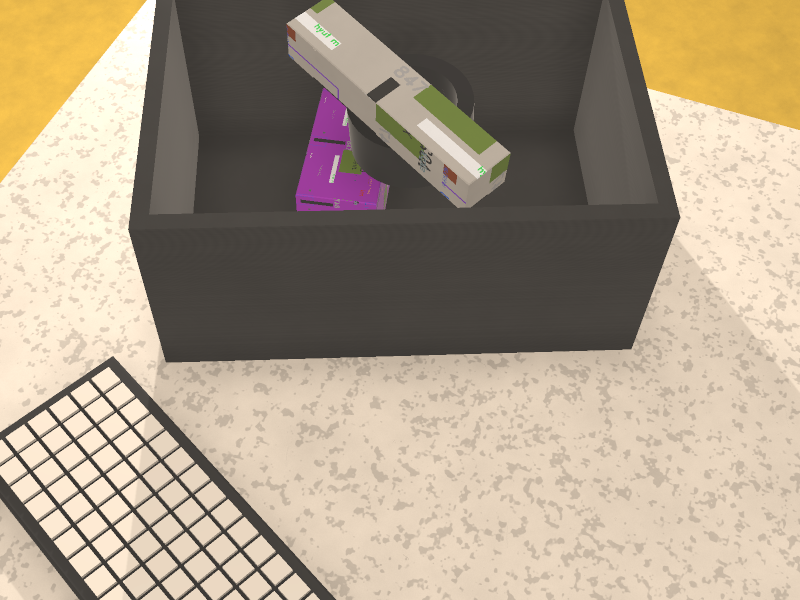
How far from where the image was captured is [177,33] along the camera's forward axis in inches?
35.11

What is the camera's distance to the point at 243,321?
82.8 centimetres

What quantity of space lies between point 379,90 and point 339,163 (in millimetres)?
99

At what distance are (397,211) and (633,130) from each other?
20.3 cm

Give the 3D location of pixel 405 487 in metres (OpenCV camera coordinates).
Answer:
(0.004, 0.141, 0.813)

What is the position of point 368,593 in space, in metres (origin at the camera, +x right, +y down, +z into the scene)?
(-0.022, 0.208, 0.765)

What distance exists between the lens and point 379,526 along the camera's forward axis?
2.605ft

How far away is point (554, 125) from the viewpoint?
1.023m

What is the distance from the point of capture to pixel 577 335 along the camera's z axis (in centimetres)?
86.8

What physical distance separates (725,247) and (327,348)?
367 mm

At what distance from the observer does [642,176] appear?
79.7 centimetres

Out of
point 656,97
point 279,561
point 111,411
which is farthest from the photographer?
point 656,97

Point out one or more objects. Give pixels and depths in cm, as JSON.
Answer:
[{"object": "box", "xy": [397, 104], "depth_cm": 81.2}]

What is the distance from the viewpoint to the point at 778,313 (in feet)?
3.001

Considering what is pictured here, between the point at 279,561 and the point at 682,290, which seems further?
the point at 682,290

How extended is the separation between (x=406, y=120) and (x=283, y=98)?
0.689 ft

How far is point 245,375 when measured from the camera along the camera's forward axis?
86.6 centimetres

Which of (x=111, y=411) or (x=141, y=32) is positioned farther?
(x=141, y=32)
